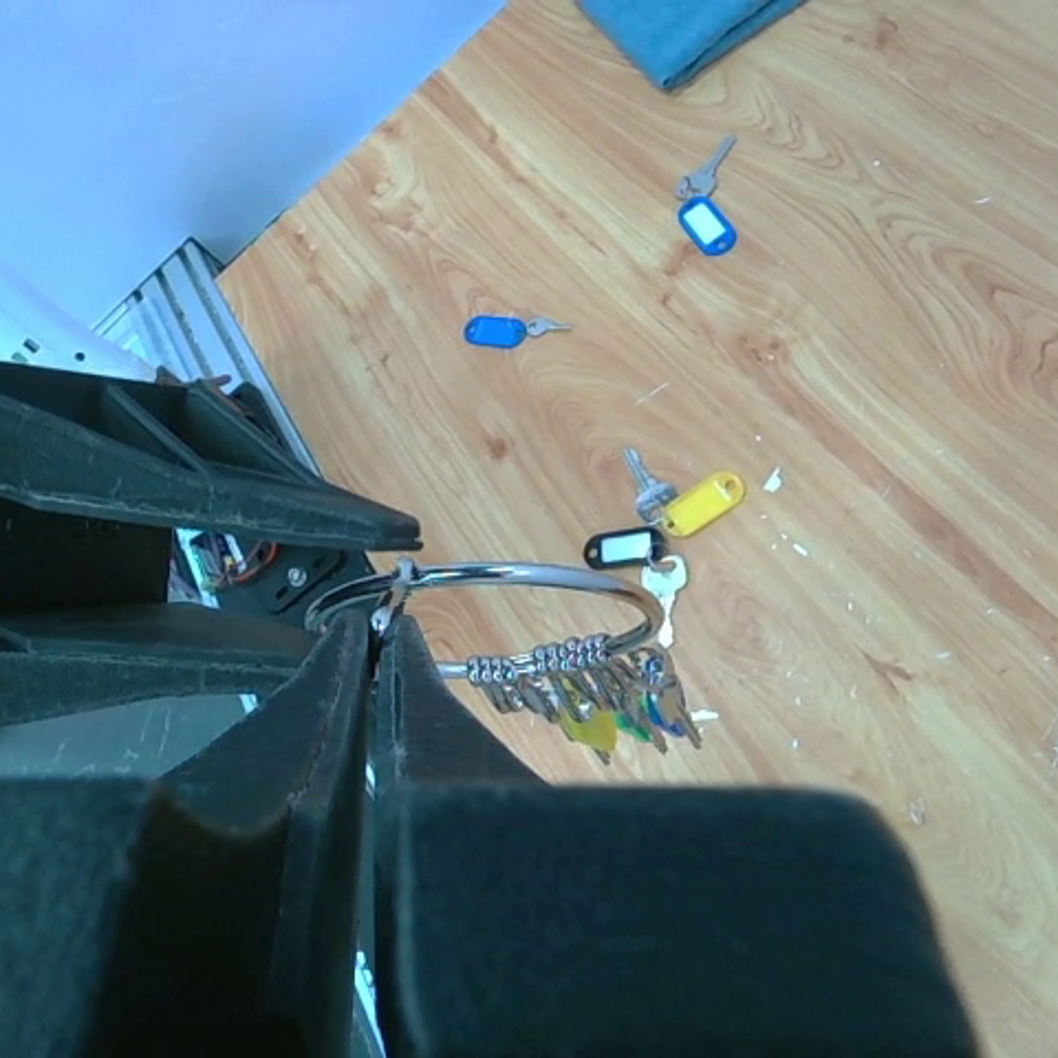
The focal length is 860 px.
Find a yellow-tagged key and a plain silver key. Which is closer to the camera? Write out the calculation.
Yellow-tagged key: pixel (717, 494), depth: about 48.0 cm
Plain silver key: pixel (702, 181), depth: about 55.9 cm
Depths: 48.0 < 55.9
Answer: yellow-tagged key
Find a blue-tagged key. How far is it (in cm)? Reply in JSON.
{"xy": [501, 331], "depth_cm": 59.6}
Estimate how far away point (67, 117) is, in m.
0.69
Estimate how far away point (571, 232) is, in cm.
60.0
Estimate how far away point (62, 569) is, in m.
0.18
